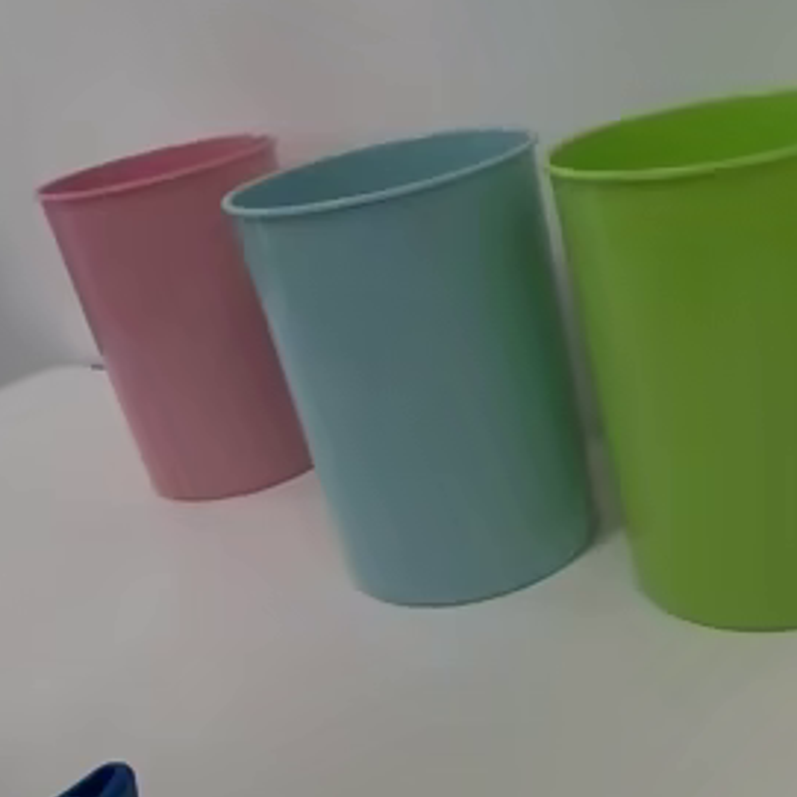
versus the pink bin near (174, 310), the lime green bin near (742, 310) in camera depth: closer
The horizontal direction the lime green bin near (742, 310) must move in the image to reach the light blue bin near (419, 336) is left.
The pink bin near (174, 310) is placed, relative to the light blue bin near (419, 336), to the left in this shot.
